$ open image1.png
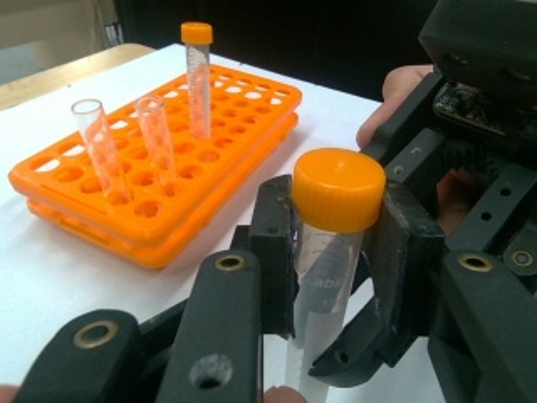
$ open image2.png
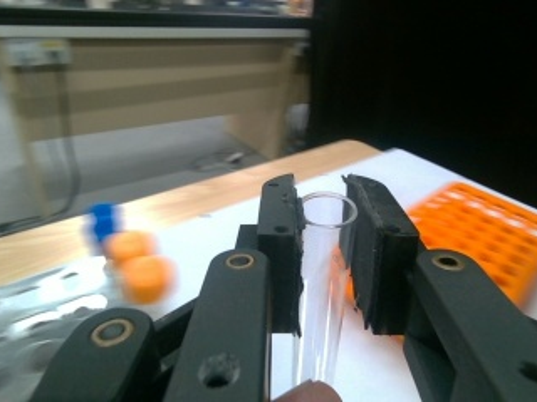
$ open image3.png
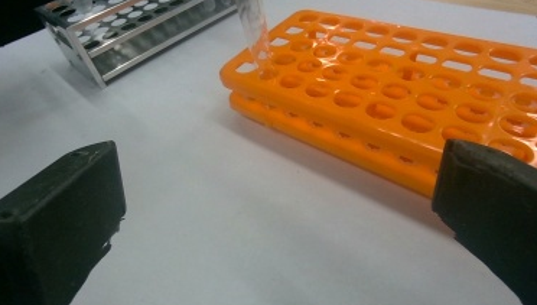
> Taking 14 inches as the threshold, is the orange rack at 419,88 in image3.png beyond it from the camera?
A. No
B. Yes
A
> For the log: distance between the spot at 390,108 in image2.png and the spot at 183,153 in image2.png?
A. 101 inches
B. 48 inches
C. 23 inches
B
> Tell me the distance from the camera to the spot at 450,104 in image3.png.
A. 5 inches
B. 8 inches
B
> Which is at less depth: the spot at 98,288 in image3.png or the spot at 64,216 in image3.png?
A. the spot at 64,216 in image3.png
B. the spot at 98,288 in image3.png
A
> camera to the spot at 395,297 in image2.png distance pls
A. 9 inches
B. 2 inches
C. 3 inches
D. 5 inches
C
